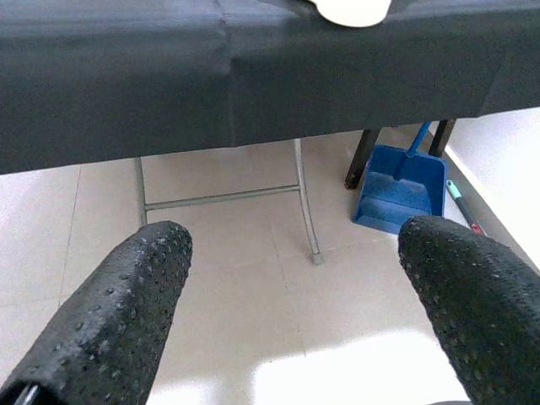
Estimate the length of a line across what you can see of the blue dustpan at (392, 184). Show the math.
Actual size ~ 24.4 cm
Edge pixels: (359, 198), (445, 164)
Size in the image = sqrt((445 - 359)**2 + (198 - 164)**2) = 92 px
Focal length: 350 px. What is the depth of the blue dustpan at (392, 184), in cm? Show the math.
Distance = focal length * actual size / size in the image = 350 * 24.4 / 92 = 92.8 cm
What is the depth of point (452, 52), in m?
0.33
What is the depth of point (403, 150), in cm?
96.4
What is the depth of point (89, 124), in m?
0.29
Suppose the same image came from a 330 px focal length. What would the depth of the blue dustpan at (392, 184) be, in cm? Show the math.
Distance = focal length * actual size / size in the image = 330 * 24.4 / 92 = 87.5 cm
